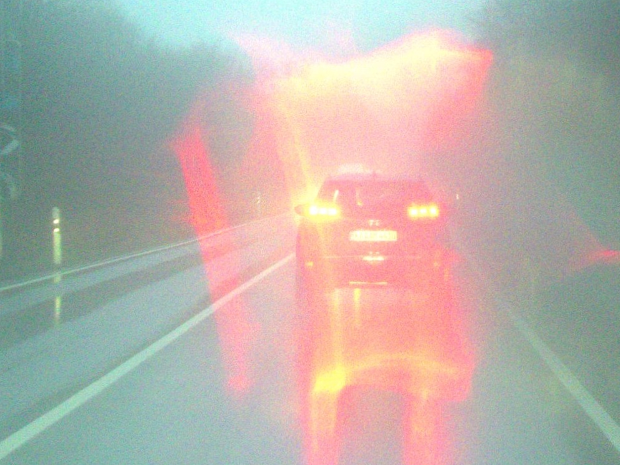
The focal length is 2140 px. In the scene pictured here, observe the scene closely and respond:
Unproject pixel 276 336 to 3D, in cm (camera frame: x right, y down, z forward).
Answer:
(-35, 110, 2289)

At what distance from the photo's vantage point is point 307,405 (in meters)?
22.8

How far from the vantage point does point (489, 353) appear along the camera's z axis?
898 inches

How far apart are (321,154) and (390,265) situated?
1386 millimetres

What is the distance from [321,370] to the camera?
22912 millimetres

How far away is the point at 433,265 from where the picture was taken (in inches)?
899

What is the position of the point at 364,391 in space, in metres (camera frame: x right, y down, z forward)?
(0.58, 1.68, 22.84)

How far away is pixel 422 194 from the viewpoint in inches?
907

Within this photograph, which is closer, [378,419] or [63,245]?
[378,419]

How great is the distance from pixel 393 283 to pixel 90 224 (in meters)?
17.2

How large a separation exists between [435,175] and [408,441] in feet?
9.23

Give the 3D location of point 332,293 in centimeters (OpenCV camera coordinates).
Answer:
(24, 64, 2289)

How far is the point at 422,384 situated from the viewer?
898 inches

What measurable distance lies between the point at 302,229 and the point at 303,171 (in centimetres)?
61

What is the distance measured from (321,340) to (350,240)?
3.63ft

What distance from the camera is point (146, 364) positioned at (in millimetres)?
17313

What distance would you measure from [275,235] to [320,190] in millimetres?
677

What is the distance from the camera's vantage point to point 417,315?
899 inches

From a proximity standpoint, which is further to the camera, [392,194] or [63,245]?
[63,245]

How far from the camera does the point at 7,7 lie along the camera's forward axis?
4118cm
